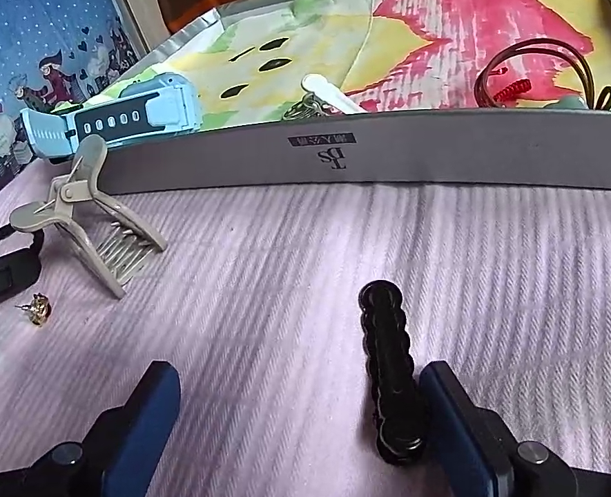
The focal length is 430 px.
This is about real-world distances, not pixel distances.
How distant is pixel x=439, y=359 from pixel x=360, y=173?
Somewhere around 7.6 centimetres.
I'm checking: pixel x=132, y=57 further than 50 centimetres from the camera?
yes
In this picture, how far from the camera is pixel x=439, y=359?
About 10.5 centimetres from the camera.
